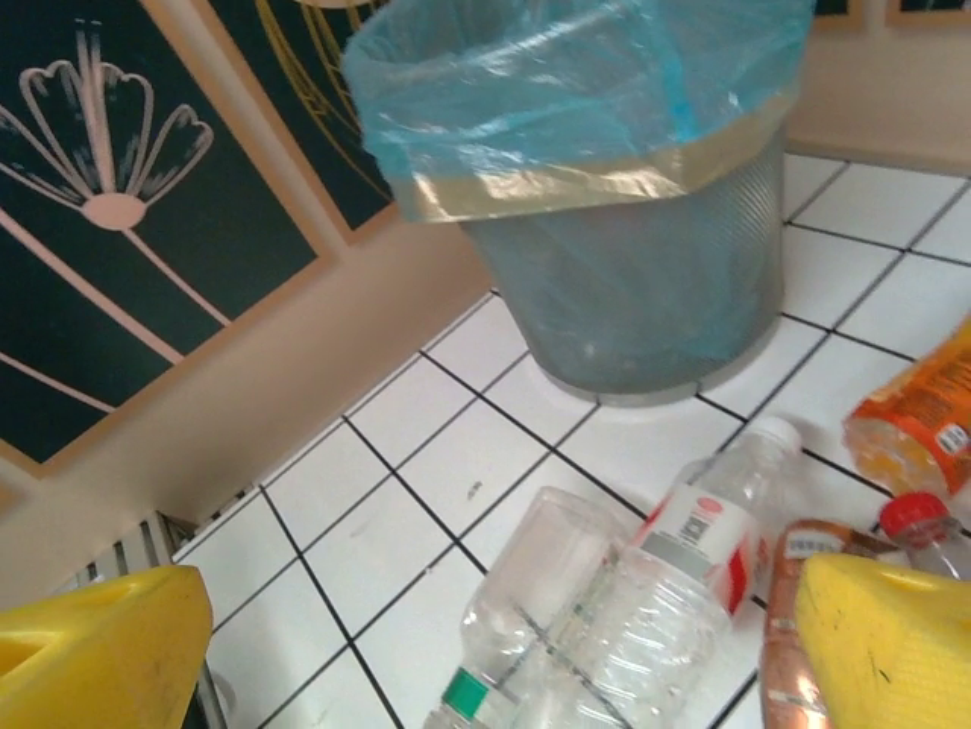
In a left-to-right scan of the image, is the red label @ (715, 524) met before or after the midpoint? Answer in JSON.
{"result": "after"}
To open up the sideways distance to the red label @ (715, 524), should the arm shift right or left as seen by the wrist camera? Answer in JSON.
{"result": "left"}
